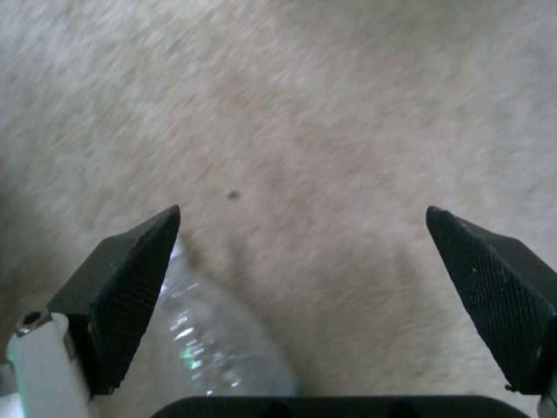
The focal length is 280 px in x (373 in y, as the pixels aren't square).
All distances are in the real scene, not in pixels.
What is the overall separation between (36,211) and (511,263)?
20.3 cm

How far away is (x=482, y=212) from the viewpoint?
0.179m

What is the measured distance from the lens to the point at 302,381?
0.159 meters

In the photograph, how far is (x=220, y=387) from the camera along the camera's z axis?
151mm

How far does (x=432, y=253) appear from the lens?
17.2 centimetres

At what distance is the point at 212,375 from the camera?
0.151m

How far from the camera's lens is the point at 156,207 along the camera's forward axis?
152 mm

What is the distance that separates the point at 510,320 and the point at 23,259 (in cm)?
20.5

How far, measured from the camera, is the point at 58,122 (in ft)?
0.483

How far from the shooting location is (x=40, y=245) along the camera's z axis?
0.143 metres

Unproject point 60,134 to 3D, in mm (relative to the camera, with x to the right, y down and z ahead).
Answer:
(-115, -29, 147)

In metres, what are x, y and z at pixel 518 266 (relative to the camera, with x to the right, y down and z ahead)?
(0.070, 0.013, 0.080)

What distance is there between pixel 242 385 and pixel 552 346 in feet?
0.427

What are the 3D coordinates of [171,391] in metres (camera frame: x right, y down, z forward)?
(-0.056, 0.073, 0.148)

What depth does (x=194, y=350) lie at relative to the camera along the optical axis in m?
0.151
